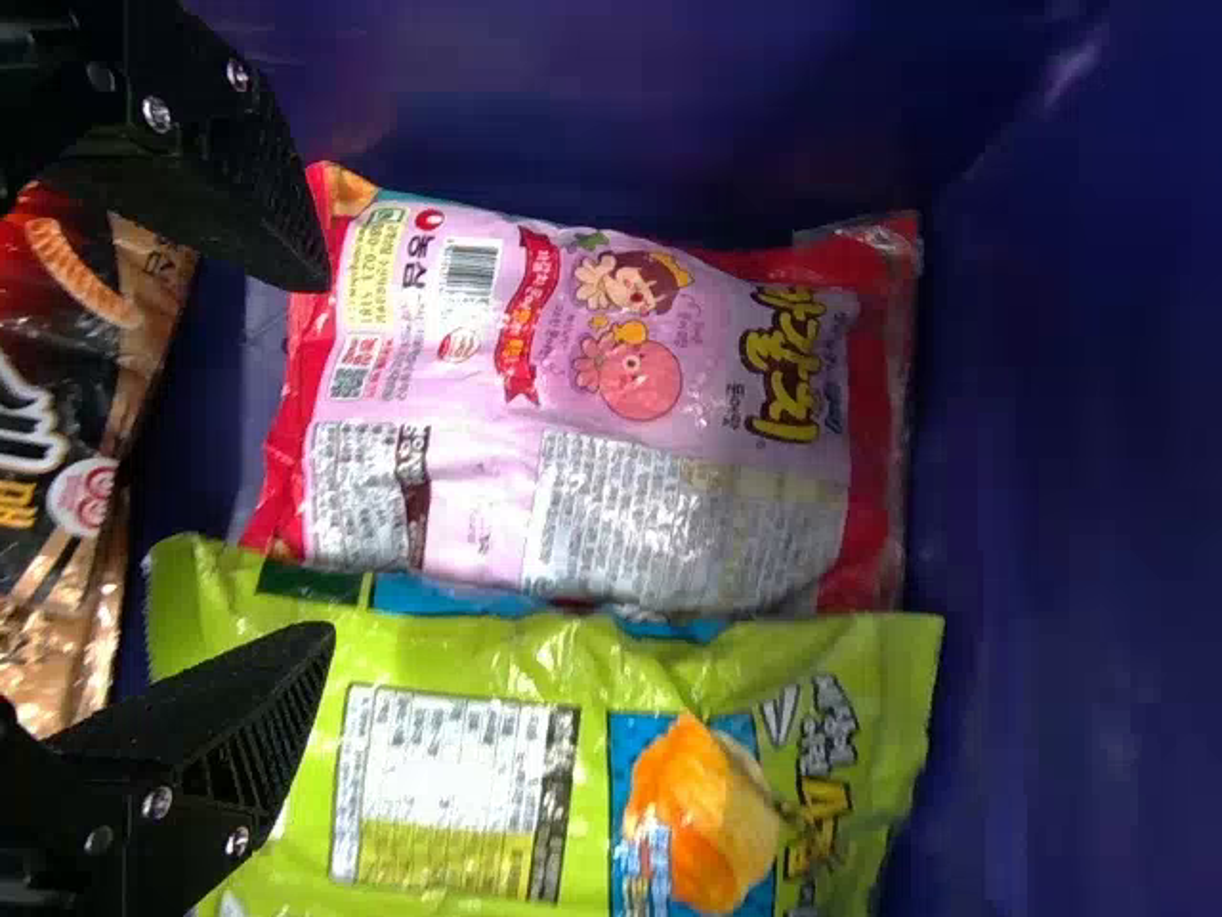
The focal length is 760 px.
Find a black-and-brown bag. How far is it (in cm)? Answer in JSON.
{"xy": [58, 383], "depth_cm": 25.1}
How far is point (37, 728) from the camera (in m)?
0.25
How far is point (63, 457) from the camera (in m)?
0.25
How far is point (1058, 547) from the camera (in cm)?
19.1
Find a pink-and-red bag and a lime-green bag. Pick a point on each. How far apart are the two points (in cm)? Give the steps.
Pink-and-red bag: pixel (629, 430), depth ≈ 23.9 cm
Lime-green bag: pixel (652, 669), depth ≈ 21.1 cm
Offset in the image plane ≈ 6.8 cm
Depth offset = 23.9 - 21.1 = 2.8 cm
Total distance = √(offset in the image plane² + depth offset²) = √(6.8² + 2.8²) = 7.4 cm
